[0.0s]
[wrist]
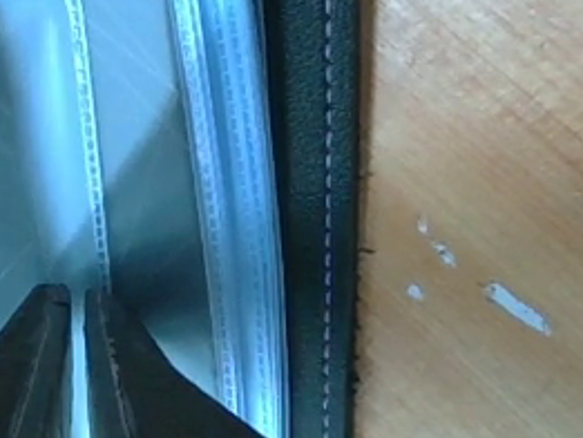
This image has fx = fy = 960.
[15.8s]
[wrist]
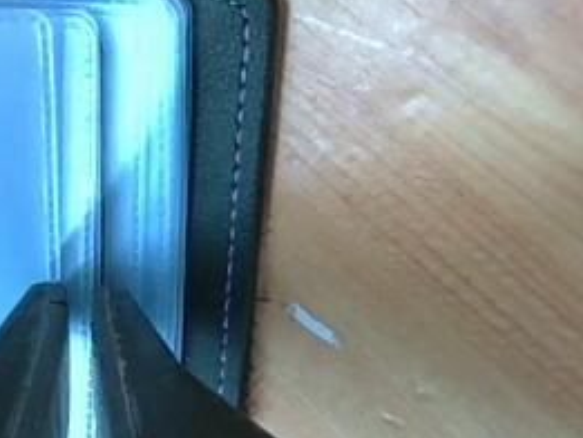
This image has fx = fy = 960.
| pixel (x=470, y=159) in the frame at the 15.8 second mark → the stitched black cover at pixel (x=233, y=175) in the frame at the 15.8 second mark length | 3 centimetres |
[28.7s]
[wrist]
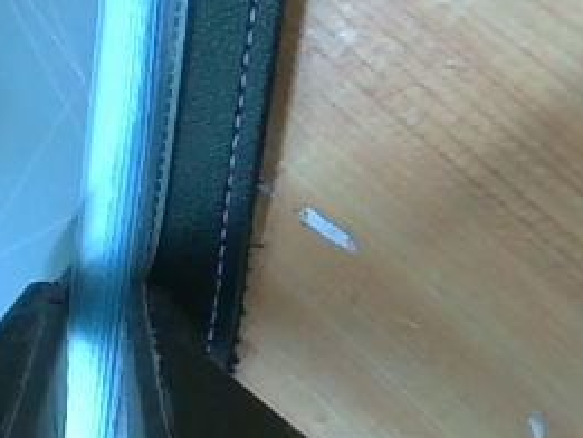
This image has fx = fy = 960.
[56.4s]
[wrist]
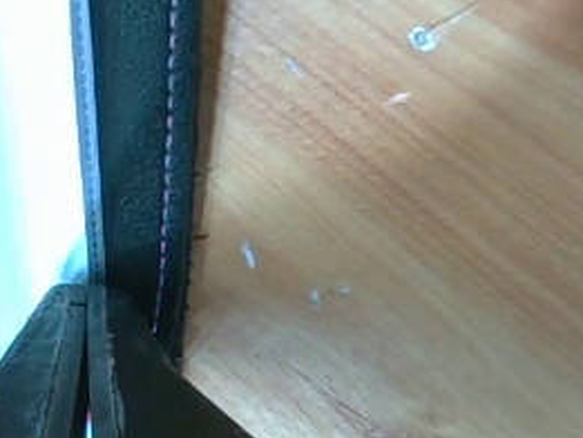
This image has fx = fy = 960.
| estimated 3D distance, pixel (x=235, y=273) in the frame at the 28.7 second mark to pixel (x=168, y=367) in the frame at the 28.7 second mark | 4 centimetres |
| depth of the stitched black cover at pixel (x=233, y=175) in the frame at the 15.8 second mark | 13 centimetres |
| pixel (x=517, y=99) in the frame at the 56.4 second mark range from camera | 12 centimetres |
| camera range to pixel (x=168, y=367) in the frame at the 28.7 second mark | 10 centimetres |
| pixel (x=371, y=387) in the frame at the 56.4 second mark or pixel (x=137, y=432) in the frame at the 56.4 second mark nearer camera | pixel (x=137, y=432) in the frame at the 56.4 second mark |
